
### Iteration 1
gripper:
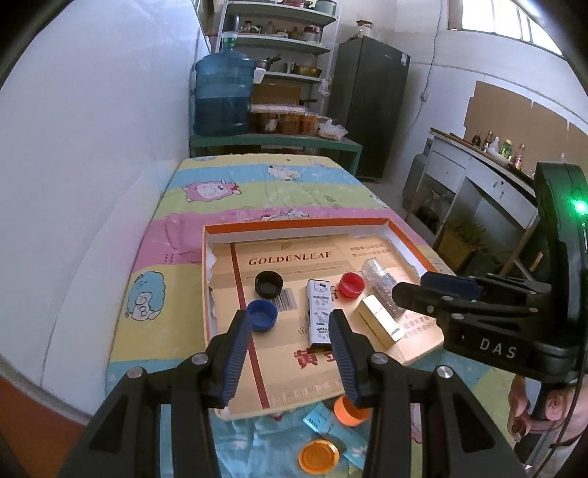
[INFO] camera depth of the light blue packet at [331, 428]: 13.8 centimeters.
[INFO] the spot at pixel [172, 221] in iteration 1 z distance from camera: 33.3 centimeters.

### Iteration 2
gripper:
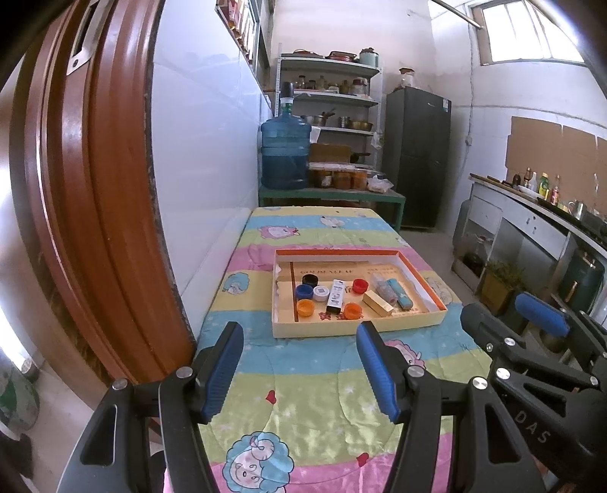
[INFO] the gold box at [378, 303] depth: 38.3 centimeters.
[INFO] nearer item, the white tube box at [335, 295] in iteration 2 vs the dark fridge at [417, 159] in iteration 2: The white tube box.
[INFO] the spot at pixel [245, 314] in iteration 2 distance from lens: 37.6 centimeters.
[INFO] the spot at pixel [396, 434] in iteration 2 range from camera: 19.9 centimeters.
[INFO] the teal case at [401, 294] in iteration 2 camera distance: 41.5 centimeters.
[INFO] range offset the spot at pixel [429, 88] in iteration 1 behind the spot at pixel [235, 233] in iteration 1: 107.8 centimeters.
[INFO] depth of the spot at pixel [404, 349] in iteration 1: 20.9 centimeters.
